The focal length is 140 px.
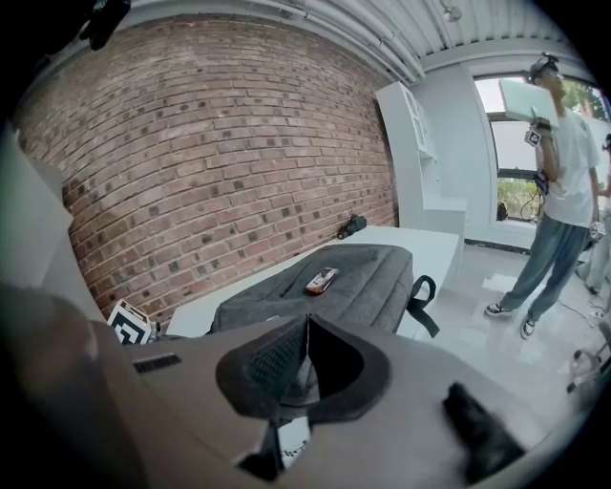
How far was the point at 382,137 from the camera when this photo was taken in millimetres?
1093

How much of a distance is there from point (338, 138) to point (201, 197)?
2.840 ft

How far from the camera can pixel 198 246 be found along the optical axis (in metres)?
0.507

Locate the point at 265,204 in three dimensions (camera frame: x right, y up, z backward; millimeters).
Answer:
(-198, 183, -641)

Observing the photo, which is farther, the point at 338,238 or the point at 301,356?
the point at 338,238

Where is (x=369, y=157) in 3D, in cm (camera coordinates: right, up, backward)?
(49.8, 70.9, -101.5)

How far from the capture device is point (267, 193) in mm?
638

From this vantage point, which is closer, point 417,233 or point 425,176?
point 417,233

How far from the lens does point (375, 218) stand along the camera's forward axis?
1.149m

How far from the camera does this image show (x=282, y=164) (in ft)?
2.134

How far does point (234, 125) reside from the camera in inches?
19.33

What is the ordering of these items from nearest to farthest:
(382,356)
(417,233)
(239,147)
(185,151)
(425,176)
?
(382,356), (185,151), (239,147), (417,233), (425,176)

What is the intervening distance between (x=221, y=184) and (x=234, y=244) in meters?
0.257

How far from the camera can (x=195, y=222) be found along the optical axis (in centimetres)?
48.7

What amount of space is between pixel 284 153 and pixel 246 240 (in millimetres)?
466

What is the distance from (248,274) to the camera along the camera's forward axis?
64.4 cm

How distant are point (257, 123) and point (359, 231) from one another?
0.831 metres
